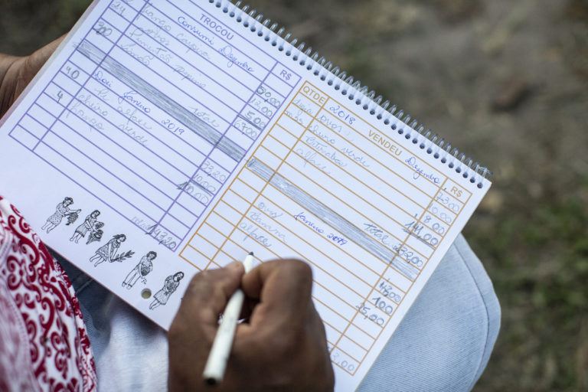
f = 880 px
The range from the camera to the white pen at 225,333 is 73.5 centimetres.
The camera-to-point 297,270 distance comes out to 77.0 centimetres.
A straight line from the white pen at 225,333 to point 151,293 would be 18.3 centimetres long.
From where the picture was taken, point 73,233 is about 89.8 centimetres away.
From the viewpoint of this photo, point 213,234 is 91.0 centimetres away.
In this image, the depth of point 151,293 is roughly 89.5 centimetres.
